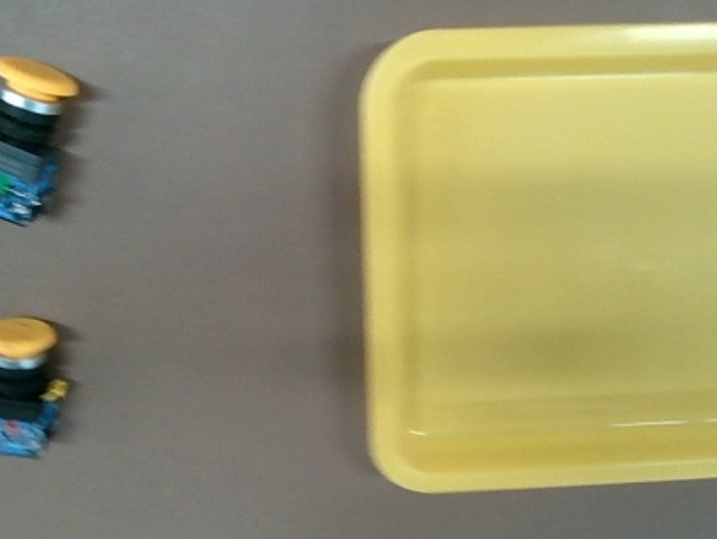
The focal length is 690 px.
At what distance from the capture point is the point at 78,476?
1.413ft

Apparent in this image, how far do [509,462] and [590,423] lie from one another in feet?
0.205

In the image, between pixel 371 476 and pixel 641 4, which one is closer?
pixel 641 4

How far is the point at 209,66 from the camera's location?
36.8 cm

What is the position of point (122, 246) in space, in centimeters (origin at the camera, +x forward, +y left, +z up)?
(39.2, 13.5, 1.3)

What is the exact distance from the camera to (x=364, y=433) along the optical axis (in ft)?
1.410

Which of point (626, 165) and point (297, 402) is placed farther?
point (297, 402)

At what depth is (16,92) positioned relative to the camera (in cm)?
34.0

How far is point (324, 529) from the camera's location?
447 millimetres

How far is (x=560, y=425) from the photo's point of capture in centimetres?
43.4

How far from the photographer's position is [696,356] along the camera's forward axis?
0.425m

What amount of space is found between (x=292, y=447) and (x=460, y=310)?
138 millimetres

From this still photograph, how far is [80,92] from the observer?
369 mm

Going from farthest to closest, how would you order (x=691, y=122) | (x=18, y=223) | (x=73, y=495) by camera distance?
(x=73, y=495) → (x=691, y=122) → (x=18, y=223)

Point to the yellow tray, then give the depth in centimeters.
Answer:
(391, 242), 36.7 centimeters

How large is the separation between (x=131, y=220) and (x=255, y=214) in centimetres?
7.0

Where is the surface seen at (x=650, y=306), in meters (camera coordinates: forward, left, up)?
(0.414, -0.178, -0.023)

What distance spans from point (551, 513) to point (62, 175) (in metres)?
0.371
